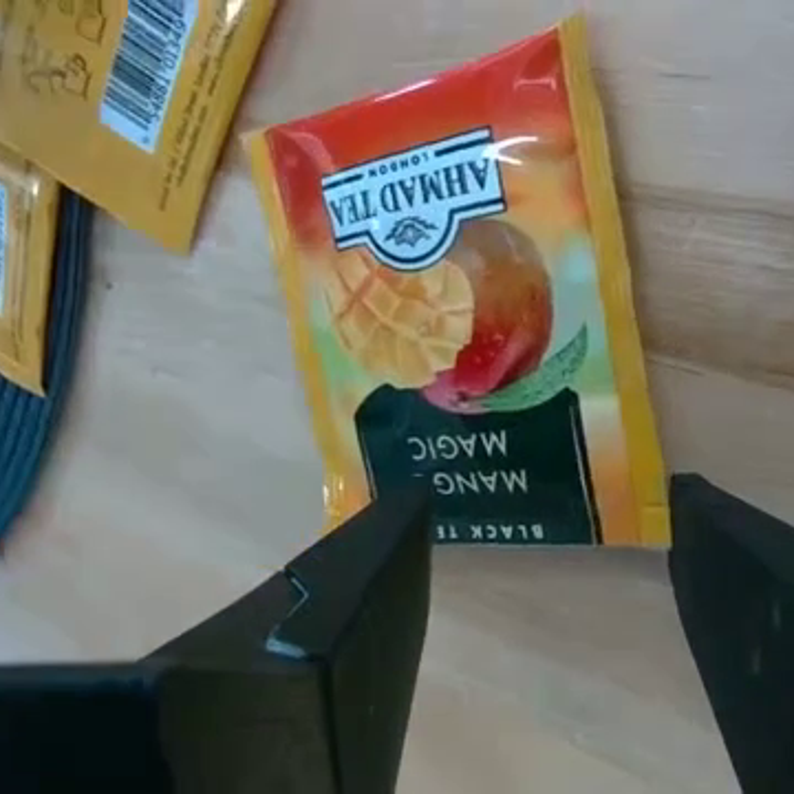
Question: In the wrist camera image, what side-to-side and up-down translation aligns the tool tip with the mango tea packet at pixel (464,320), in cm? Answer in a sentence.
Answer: Pointing the fingers straight at the mango tea packet at pixel (464,320) calls for a shift of 1.5 centimeters left and 2.6 centimeters up.

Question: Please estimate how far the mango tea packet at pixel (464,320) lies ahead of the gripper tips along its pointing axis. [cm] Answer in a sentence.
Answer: The forward distance from the fingertips along the tool axis to the mango tea packet at pixel (464,320) is 1.4 centimeters.

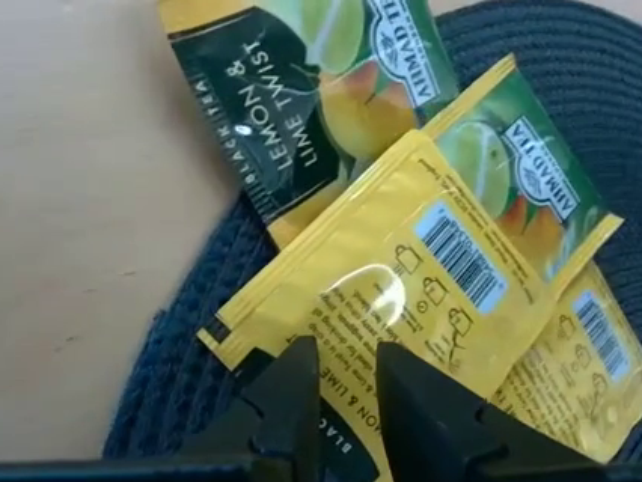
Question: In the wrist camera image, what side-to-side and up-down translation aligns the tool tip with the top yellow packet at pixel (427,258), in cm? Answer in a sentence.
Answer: Pointing the fingers straight at the top yellow packet at pixel (427,258) calls for a shift of 1.9 centimeters right and 1.9 centimeters up.

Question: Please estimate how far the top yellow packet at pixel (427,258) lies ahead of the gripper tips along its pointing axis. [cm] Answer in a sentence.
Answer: The forward distance from the fingertips along the tool axis to the top yellow packet at pixel (427,258) is 1.7 centimeters.

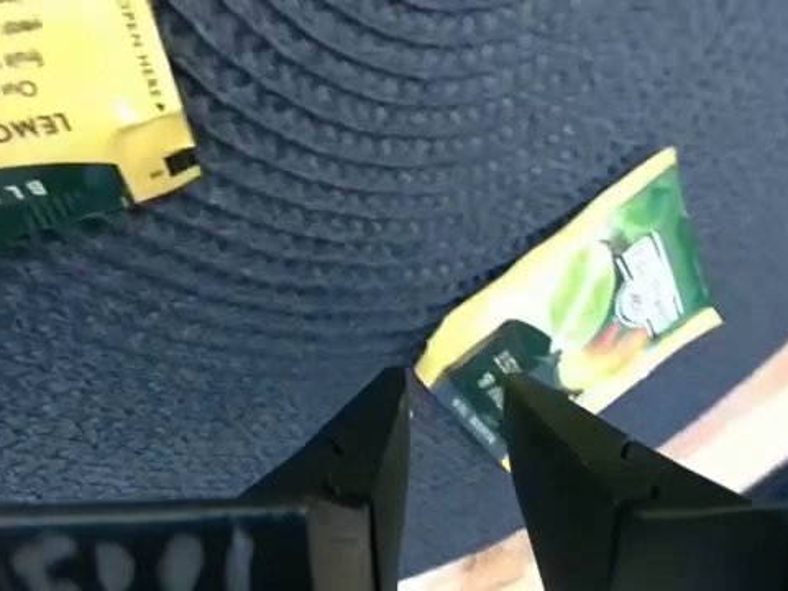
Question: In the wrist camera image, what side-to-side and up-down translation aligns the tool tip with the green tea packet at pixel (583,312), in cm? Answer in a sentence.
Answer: Pointing the fingers straight at the green tea packet at pixel (583,312) calls for a shift of 3.1 centimeters right and 0.8 centimeters up.

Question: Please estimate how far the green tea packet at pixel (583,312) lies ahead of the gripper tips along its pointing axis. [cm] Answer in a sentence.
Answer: The forward distance from the fingertips along the tool axis to the green tea packet at pixel (583,312) is 2.6 centimeters.

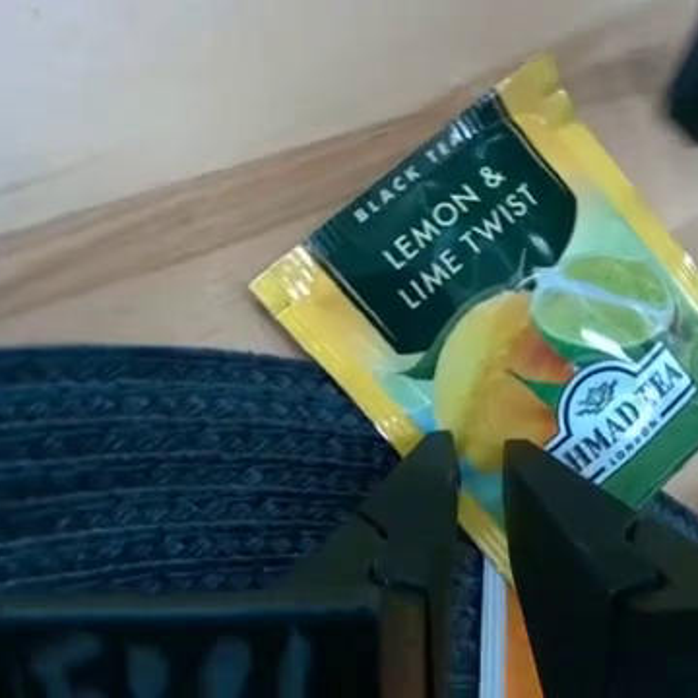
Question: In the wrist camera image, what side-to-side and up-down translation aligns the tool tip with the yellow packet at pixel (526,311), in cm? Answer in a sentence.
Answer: Pointing the fingers straight at the yellow packet at pixel (526,311) calls for a shift of 0.6 centimeters right and 2.7 centimeters up.

